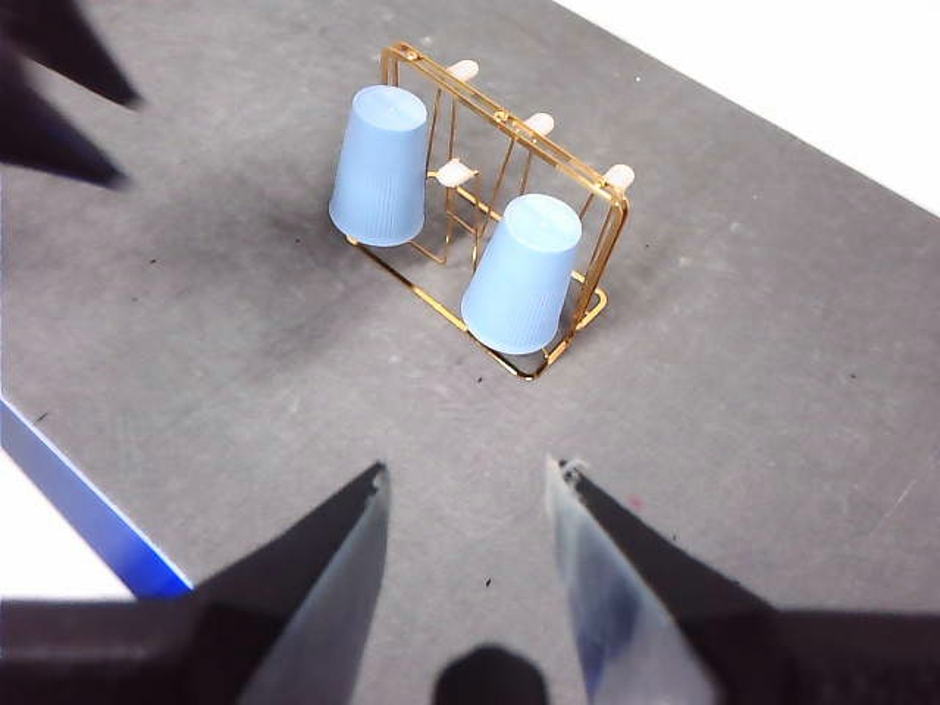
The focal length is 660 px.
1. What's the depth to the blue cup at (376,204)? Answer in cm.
Roughly 51.8 cm
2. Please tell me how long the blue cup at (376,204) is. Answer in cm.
Roughly 12.2 cm
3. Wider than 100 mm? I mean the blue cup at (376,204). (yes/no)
No
